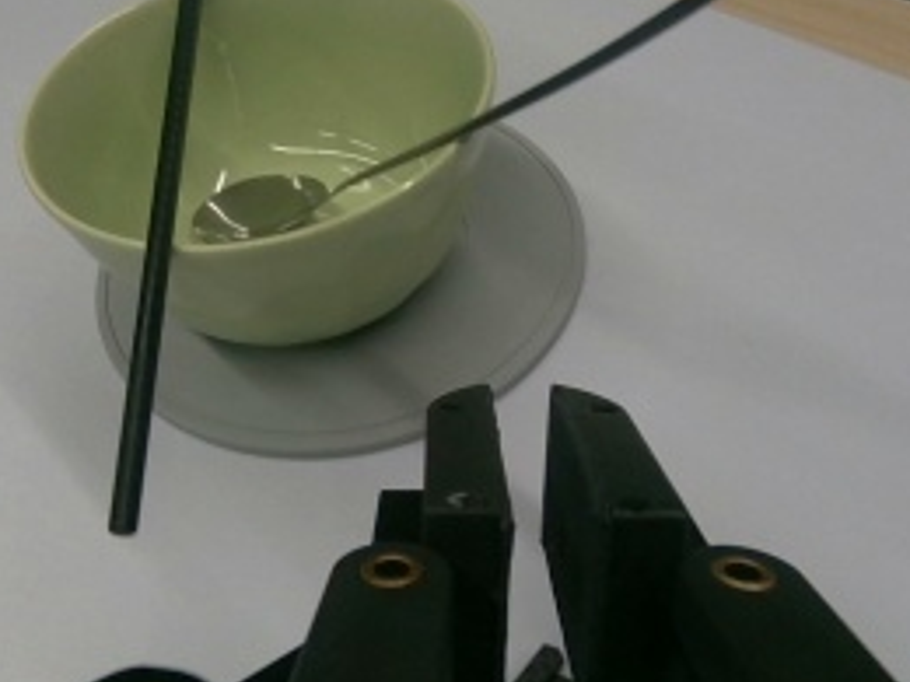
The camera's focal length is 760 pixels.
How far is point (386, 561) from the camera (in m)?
0.072
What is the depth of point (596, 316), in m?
0.235
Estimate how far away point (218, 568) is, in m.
0.195
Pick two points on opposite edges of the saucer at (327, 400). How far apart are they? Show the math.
Physical span ≈ 14.1 cm
Edge pixels: (199, 436), (578, 211)
Span in the image = √((578 - 199)² + (436 - 211)²) = 441 px
